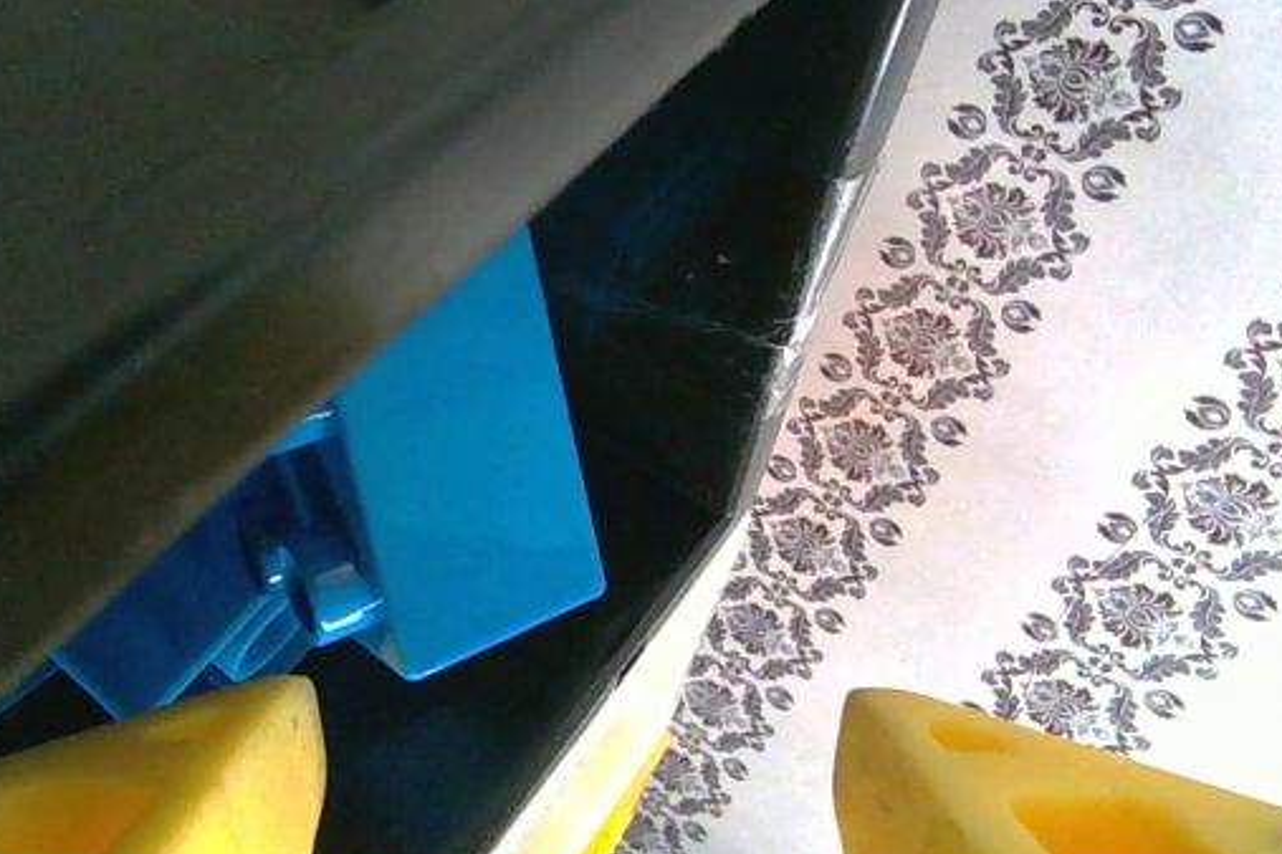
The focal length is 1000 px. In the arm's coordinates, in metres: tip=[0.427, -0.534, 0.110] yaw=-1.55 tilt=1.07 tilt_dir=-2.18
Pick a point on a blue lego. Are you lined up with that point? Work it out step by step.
Blue lego: pixel (418, 524)
Going straight down, the gripper lands at: (373, 582)
Error right in the image ≈ 0.006 m
Error up in the image ≈ 0.003 m
Image right, in the arm's axes = (cos(yaw), sin(yaw)) = (cos(-1.55), sin(-1.55)) = (0.021, -1.000)
Image up, in the arm's axes = (-sin(yaw), cos(yaw)) = (1.000, 0.021)
Move = error right × image right + error up × image up = 0.006 × (0.021, -1.000) + 0.003 × (1.000, 0.021) = (0.003, -0.006) m
New position = tip + move = (0.427, -0.534) + (0.003, -0.006) = (0.430, -0.540) m
Length of the move = √(0.003² + (-0.006)²) = 0.007 m
Lined up (within 0.02 m)? 0.007 < 0.02, so yes
